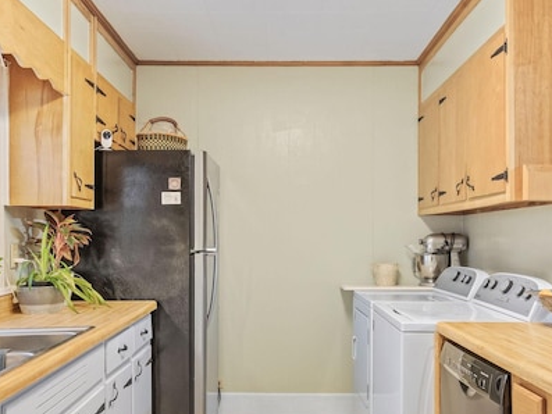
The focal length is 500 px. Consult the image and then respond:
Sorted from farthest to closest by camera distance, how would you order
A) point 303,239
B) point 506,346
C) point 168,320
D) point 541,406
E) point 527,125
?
1. point 303,239
2. point 168,320
3. point 527,125
4. point 506,346
5. point 541,406

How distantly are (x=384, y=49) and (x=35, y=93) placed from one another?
2.19m

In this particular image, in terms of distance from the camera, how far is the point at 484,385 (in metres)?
1.52

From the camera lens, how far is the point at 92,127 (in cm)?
282

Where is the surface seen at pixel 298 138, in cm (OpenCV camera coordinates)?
(16, -50, 370)

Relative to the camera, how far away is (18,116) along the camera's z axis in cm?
249

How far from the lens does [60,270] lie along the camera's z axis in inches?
99.1

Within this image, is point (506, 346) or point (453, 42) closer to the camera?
point (506, 346)

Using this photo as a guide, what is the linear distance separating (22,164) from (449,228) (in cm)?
280

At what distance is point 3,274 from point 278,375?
198cm

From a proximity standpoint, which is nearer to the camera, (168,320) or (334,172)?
(168,320)

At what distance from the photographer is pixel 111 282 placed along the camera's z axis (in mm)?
2843

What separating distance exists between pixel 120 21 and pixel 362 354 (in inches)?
96.3

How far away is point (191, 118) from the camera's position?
145 inches

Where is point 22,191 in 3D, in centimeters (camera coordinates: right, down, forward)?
(-124, -8, 247)

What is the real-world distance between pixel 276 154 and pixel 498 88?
1.72 metres

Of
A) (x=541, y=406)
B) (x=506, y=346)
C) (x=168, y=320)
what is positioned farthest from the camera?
(x=168, y=320)

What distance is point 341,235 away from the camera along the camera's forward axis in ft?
12.0

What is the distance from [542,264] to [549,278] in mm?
93

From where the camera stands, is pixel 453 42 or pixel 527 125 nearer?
pixel 527 125

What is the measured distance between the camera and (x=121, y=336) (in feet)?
7.50

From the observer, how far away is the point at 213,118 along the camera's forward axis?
3.69m

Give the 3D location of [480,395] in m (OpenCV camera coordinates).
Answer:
(0.65, 0.60, 1.57)
